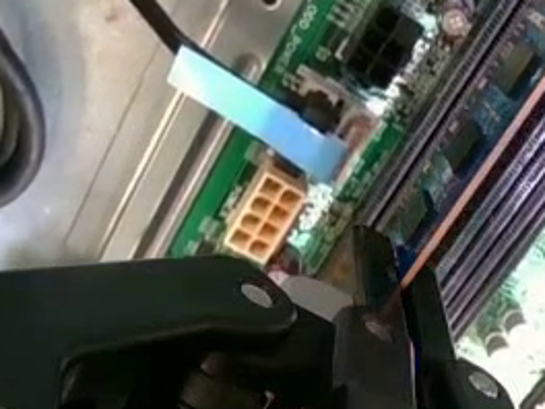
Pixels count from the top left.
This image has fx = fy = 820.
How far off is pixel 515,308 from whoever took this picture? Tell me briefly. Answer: Looks like 7.4 in.
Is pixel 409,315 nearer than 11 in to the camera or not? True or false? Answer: true
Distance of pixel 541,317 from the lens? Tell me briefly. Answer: 7.4 in, roughly.
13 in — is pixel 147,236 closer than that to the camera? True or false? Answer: true
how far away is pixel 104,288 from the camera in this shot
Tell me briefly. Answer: Depth: 3.8 in.
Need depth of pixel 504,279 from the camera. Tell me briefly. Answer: Around 7.3 in.
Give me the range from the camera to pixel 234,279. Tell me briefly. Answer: Depth: 4.4 in.
